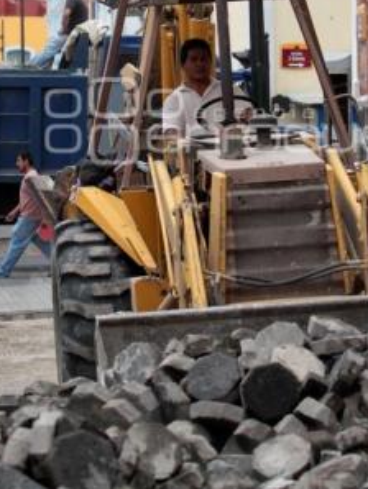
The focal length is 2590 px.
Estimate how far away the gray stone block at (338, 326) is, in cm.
1226.9
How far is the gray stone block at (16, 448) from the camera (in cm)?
1012.9
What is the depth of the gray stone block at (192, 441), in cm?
1060.4
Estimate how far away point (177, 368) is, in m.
11.632
